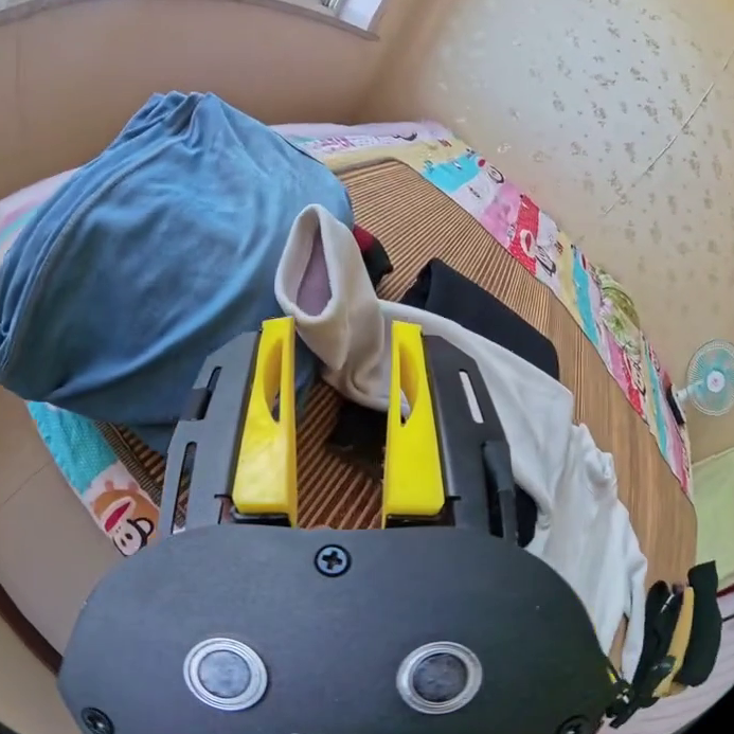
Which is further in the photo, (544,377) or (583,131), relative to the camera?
(583,131)

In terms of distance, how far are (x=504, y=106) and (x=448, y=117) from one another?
1.001ft

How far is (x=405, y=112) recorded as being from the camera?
1250mm

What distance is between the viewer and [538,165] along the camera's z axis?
1.123 meters

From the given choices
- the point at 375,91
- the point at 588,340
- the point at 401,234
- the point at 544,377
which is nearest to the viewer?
the point at 544,377

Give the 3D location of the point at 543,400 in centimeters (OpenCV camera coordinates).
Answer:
(23.1, 4.9, 35.5)

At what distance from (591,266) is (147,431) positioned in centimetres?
176.7

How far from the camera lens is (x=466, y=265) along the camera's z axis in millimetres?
627

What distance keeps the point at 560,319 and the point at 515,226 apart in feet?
1.377

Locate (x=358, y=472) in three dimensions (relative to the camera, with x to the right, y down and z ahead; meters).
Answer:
(-0.009, 0.124, 0.340)

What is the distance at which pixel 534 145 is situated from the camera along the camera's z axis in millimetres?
1071

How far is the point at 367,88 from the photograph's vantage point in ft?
3.783

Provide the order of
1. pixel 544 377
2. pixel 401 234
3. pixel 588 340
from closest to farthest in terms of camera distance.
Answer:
1. pixel 544 377
2. pixel 401 234
3. pixel 588 340

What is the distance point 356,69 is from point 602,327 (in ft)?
5.296

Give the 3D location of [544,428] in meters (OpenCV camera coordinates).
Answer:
(0.226, 0.083, 0.342)

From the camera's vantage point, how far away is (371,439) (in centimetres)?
33.5

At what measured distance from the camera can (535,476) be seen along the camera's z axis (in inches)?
12.38

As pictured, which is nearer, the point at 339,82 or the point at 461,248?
the point at 461,248

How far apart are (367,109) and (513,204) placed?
41.15 inches

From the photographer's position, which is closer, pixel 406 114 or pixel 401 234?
pixel 401 234

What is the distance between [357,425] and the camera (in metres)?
0.338

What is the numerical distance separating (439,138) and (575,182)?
0.723m

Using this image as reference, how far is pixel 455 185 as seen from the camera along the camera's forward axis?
854 millimetres
